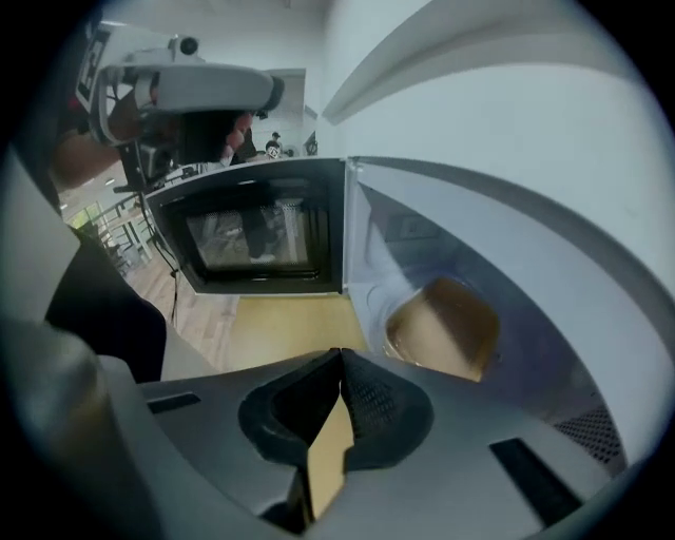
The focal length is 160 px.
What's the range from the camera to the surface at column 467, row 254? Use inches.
~11.3 in
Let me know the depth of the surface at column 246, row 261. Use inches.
~10.7 in
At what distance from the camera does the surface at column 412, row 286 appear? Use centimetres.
~29.0 cm
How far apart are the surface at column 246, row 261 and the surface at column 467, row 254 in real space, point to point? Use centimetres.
~44.9 cm
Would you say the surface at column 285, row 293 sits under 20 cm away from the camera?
no
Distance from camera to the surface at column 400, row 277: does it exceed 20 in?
no
